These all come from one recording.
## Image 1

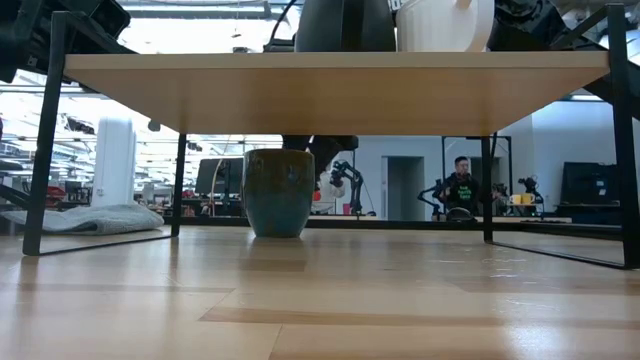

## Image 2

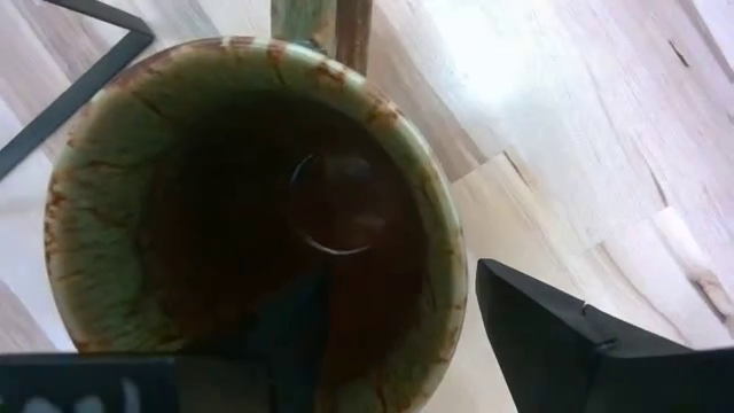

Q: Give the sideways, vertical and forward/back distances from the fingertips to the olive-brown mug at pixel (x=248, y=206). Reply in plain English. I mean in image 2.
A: Should be 6.2 centimeters to the left, 0.0 centimeters up and 5.3 centimeters forward.
